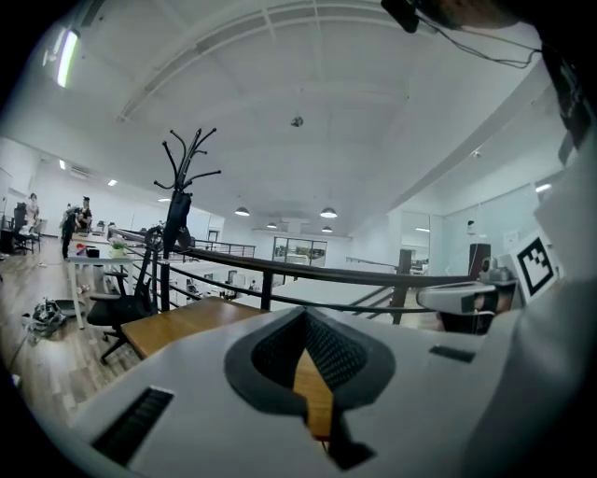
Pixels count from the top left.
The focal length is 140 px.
### Next, the distance between the spot at pixel (404,214) and the table at pixel (178,322). (in meters) Format: JSON
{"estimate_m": 4.27}

### Find the depth of the table at pixel (178,322). (in meters) Format: JSON
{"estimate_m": 0.45}

### How far back from the lens is the spot at pixel (294,227), in meters? Format: JSON
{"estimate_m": 5.61}

### Which one's further back, the spot at pixel (404,214) or the spot at pixel (405,177)? Format: JSON
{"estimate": "spot at pixel (404,214)"}

### How far into the scene is the spot at pixel (259,137), counting from the camera, in meters? Format: JSON
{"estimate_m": 2.77}

